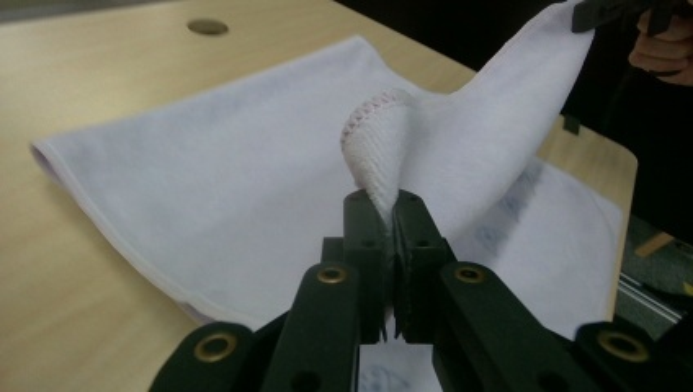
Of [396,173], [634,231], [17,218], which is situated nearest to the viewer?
[396,173]

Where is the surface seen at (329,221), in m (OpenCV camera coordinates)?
(-0.013, 0.019, 0.271)

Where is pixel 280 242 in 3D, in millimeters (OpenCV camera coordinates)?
(-47, 32, 249)

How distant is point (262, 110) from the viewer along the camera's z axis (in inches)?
13.77

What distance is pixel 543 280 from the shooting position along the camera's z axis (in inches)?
10.88

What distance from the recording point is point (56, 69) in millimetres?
327

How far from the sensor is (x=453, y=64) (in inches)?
20.64

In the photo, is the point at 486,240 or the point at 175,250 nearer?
the point at 175,250

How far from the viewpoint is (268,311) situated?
0.704 ft

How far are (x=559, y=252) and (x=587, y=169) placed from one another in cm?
15.8

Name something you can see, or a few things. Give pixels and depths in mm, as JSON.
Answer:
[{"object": "white towel", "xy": [245, 188], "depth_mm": 277}]

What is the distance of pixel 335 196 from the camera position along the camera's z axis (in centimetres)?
29.1

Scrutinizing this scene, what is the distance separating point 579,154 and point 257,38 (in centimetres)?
42.1

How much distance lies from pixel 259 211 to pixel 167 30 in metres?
0.299

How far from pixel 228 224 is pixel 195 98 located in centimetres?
15.3

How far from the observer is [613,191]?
380 mm

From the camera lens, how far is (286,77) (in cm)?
39.9

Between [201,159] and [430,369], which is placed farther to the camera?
[201,159]
